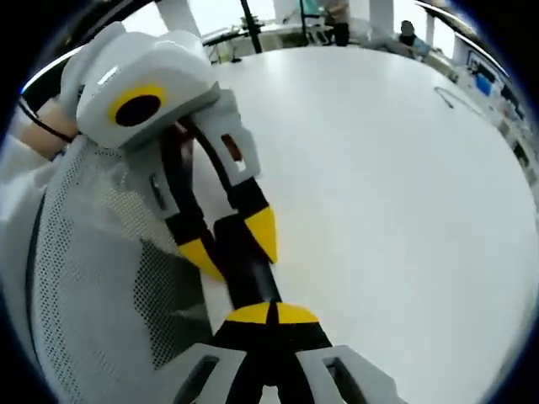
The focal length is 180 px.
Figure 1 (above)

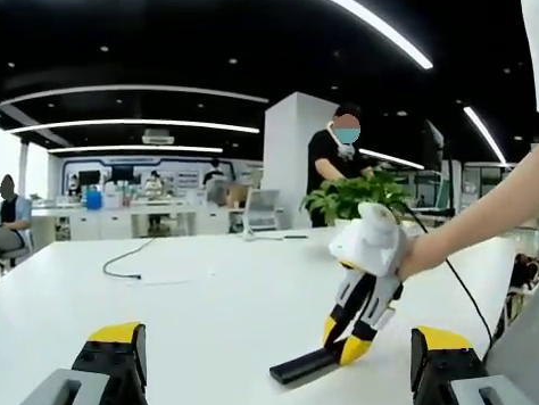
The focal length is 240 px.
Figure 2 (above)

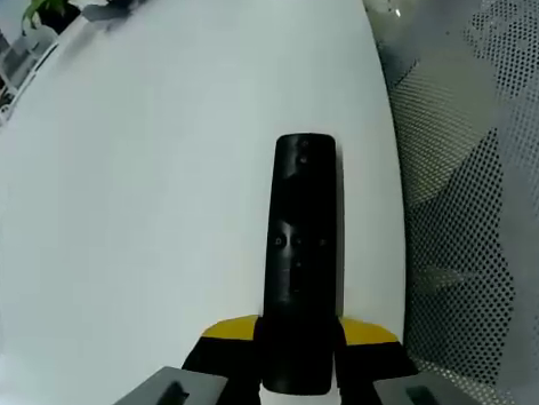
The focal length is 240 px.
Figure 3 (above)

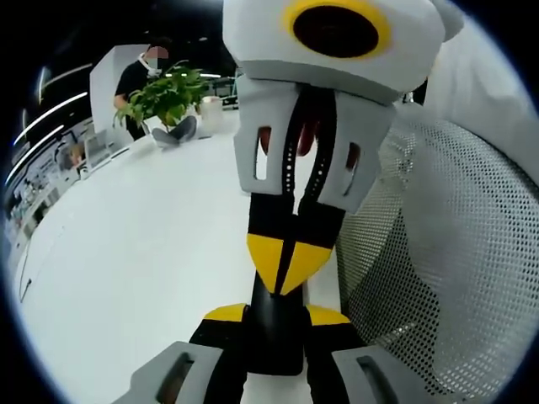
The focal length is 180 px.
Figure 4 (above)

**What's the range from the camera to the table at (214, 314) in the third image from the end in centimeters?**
The depth is 40.4 cm.

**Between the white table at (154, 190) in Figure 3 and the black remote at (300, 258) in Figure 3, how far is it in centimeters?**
They're about 12.1 cm apart.

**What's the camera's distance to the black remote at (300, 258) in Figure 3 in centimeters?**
Around 11.2 cm.

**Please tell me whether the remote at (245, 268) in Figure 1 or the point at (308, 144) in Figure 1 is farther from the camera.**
The more distant is the point at (308, 144) in Figure 1.

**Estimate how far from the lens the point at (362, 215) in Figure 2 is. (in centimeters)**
It's about 24.4 cm away.

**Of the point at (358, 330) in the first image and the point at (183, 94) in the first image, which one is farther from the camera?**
That would be the point at (358, 330) in the first image.

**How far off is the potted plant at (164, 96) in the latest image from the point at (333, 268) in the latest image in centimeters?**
About 67.4 cm apart.

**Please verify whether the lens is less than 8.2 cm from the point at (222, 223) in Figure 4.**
No

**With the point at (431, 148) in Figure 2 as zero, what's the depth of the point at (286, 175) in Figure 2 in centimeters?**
It's 181.7 cm farther away.

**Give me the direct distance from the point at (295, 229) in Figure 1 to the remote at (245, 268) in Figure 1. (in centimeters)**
Straight line: 5.6 cm.

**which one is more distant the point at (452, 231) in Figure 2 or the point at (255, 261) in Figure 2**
The point at (255, 261) in Figure 2 lies farther out.

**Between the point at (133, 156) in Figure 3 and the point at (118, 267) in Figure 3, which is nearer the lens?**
The point at (118, 267) in Figure 3, it seems.

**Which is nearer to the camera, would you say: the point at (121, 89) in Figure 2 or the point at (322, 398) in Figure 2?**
The nearer one is the point at (322, 398) in Figure 2.

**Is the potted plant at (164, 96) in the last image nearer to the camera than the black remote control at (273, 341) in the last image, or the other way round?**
It's the black remote control.

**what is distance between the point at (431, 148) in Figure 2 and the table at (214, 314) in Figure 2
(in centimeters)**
Somewhere around 185.6 cm.

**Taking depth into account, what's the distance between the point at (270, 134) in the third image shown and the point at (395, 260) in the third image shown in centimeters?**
Close to 11.8 cm.

